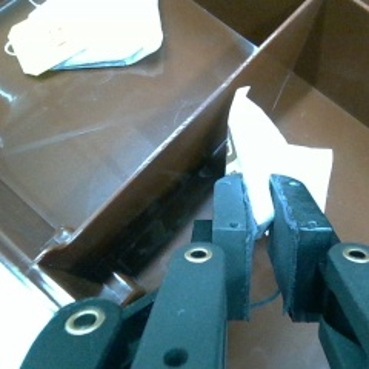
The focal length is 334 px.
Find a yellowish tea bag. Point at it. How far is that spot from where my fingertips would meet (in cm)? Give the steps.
Where the fingertips would meet: at (258, 203), depth ≈ 11.2 cm
Yellowish tea bag: at (86, 36), depth ≈ 14.4 cm
Forward = object depth - fingertip depth = 14.4 - 11.2 = 3.2 cm
Right of the fingertips ≈ -7.1 cm
Down from the fingertips ≈ -7.1 cm
Total distance = √(forward² + right² + down²) = √(3.2² + (-7.1)² + (-7.1)²) = 10.5 cm
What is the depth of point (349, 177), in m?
0.142
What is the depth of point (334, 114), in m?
0.151
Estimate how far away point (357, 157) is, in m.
0.146
